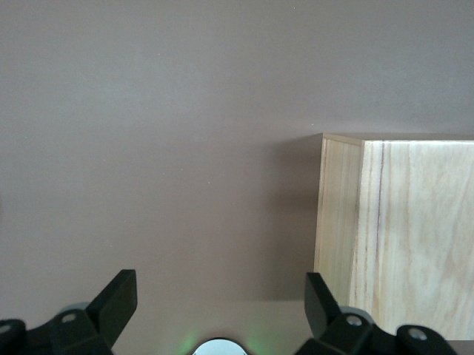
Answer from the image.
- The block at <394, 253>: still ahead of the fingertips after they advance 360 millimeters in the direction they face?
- No
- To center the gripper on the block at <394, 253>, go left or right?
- Pretty sure it's right.
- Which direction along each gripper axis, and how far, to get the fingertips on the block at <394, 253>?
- Shift 258 millimeters to the right, 80 millimeters down and 287 millimeters forward.
